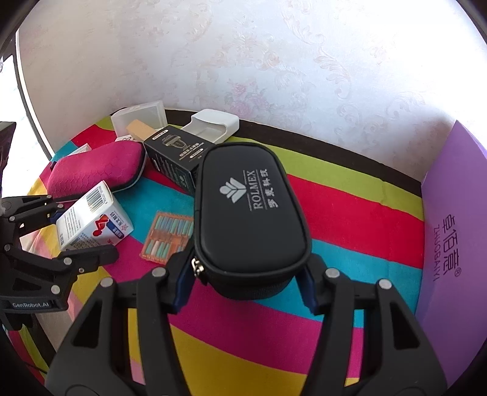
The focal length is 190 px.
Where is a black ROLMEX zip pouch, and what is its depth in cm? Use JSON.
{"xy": [247, 213], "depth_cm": 9.0}
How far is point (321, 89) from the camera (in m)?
0.206
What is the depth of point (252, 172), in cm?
11.0
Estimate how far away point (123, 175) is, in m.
0.150
